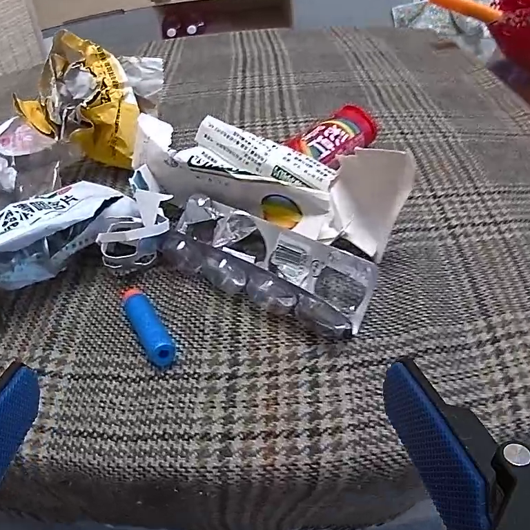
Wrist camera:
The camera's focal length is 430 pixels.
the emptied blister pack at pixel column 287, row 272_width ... 37 millimeters.
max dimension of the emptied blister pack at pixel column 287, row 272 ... 94 millimeters.
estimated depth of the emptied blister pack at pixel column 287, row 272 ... 191 millimeters.
